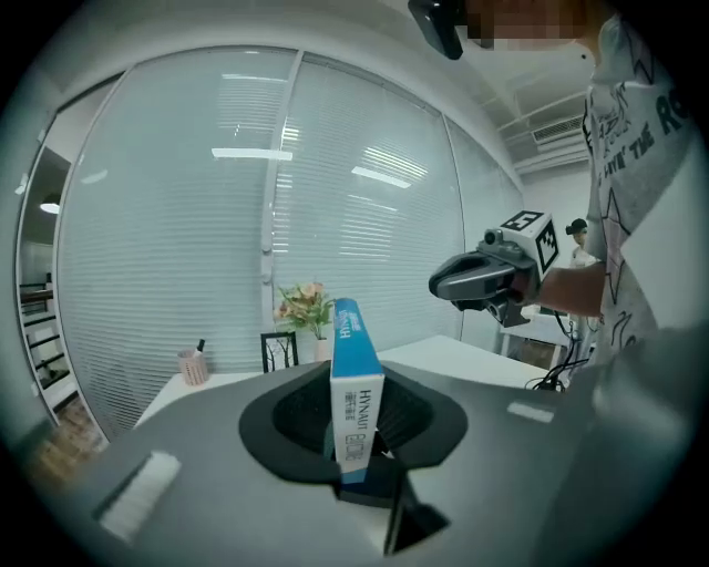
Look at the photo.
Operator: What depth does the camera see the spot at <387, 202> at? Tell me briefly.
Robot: 71.1 centimeters from the camera.
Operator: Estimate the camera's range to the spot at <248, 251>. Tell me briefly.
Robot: 49.4 centimeters or so.
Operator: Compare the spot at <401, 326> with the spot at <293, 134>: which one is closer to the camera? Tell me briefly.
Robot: Pretty sure it's the spot at <293, 134>.
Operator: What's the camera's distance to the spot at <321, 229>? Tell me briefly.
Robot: It's 59.7 centimeters away.
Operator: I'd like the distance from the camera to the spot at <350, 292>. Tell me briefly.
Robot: The depth is 65.7 centimeters.
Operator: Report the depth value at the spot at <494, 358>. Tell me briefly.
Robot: 55.0 centimeters from the camera.
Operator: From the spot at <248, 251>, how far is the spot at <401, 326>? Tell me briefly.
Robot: About 71.2 centimeters apart.
